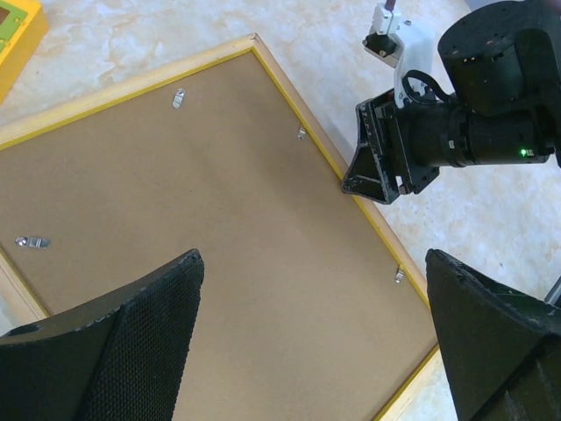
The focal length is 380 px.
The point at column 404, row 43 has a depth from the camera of 31.1 centimeters.
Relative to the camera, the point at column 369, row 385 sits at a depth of 39.4 centimeters.
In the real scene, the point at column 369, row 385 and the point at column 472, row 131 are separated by 27.7 centimeters, point to point.
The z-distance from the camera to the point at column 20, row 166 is 34.7 centimeters.
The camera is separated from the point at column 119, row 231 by 35.6 centimeters.
